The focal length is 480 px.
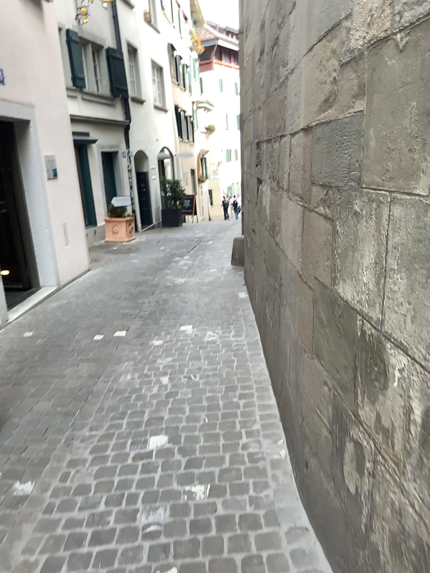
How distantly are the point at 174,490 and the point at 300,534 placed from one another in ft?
2.05

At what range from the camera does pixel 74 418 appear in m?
3.02

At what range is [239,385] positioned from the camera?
3.27m

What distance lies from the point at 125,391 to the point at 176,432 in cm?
71

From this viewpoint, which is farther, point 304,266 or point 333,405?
point 304,266

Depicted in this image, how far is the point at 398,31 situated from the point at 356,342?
2.64 feet

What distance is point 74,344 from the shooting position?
418 cm

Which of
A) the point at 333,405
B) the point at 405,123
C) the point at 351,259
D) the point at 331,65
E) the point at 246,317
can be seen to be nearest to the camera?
the point at 405,123

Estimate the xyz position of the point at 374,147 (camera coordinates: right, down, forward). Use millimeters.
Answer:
(397, -329, 1188)

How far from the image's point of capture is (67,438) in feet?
9.16

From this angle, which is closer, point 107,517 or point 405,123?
point 405,123

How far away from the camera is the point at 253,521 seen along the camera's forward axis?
201 centimetres

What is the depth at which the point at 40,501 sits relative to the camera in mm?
2266

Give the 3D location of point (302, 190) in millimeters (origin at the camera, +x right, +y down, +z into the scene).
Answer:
(376, -383, 2035)

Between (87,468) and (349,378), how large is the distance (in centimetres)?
163

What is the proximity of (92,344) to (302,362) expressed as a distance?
2.64m

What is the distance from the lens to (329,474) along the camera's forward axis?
1.74 metres

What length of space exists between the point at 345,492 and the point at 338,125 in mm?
1178

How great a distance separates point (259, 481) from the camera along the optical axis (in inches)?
88.7

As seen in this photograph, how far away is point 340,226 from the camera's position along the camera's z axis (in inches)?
58.6

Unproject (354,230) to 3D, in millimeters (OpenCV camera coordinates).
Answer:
(401, -142, 1371)

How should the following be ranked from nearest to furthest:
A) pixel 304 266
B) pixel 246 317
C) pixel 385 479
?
pixel 385 479
pixel 304 266
pixel 246 317
